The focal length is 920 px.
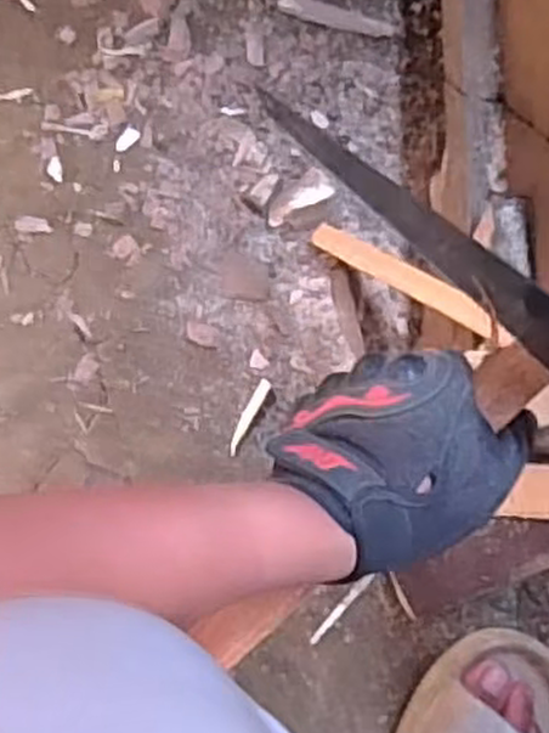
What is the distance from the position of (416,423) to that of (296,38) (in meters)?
0.410

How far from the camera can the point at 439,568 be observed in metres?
0.637

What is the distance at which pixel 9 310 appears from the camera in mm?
654

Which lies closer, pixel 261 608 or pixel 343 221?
pixel 261 608

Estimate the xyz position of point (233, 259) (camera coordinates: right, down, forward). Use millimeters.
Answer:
(-30, -79, 681)

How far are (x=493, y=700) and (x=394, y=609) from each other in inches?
3.46

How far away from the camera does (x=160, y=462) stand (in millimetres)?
652

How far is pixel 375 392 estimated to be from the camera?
0.429 m

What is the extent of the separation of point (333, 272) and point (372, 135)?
119 mm

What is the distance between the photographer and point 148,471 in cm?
65.0

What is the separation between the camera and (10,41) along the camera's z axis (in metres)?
0.693

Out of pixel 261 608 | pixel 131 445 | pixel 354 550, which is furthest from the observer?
pixel 131 445

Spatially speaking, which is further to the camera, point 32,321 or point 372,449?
point 32,321

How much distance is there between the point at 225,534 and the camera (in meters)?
0.352

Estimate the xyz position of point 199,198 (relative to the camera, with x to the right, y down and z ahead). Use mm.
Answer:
(-56, -125, 686)

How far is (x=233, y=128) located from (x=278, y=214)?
0.076m

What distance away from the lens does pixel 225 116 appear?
69.3 cm

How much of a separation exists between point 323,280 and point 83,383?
191 mm

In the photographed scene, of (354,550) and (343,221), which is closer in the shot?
(354,550)

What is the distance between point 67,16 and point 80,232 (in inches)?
6.71

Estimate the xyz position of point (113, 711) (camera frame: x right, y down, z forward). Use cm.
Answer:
(-3.2, 6.9, 18.4)

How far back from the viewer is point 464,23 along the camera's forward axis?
2.076 ft

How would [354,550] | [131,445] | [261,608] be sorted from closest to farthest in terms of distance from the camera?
[354,550]
[261,608]
[131,445]
